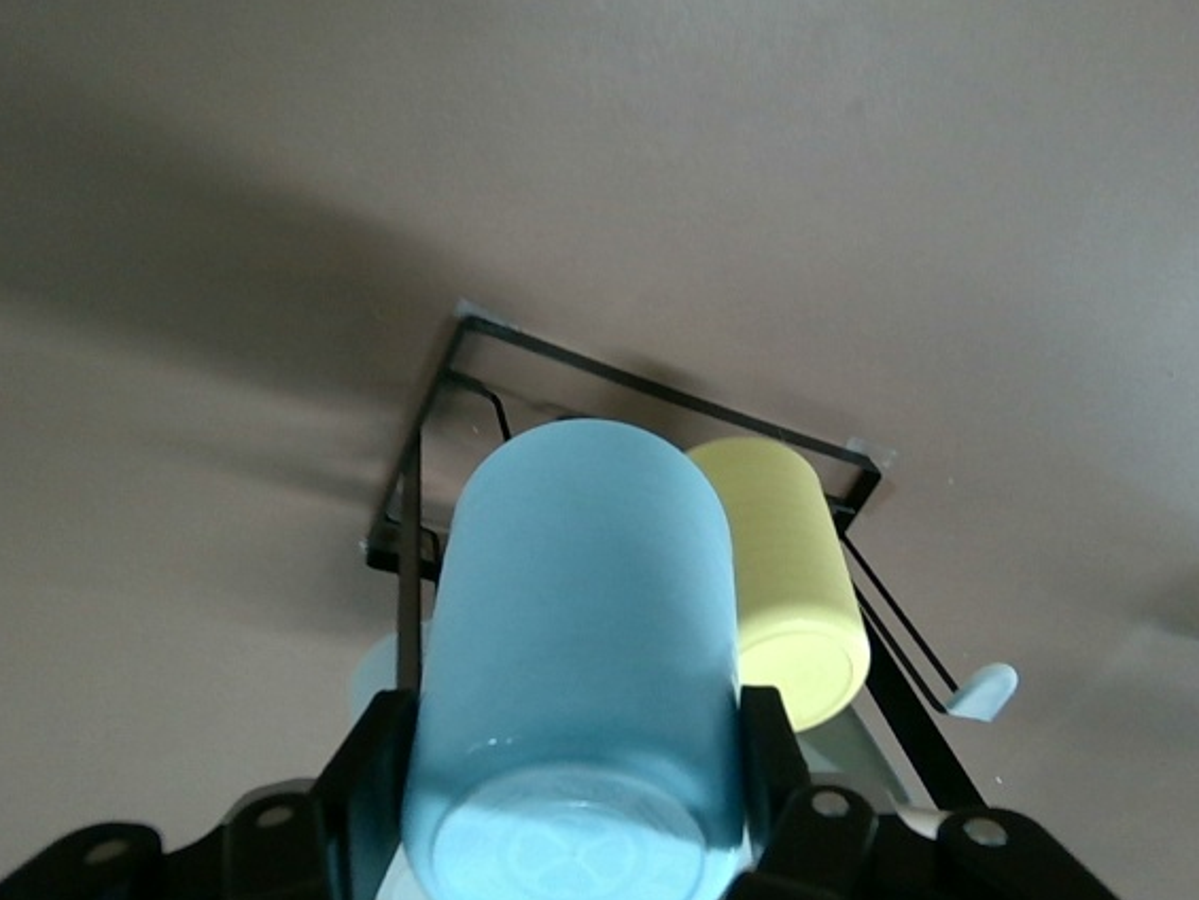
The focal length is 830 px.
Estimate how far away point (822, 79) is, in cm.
33.5
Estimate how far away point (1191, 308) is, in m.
0.441
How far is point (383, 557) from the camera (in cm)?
39.1
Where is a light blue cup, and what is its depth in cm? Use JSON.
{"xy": [574, 784], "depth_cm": 12.0}
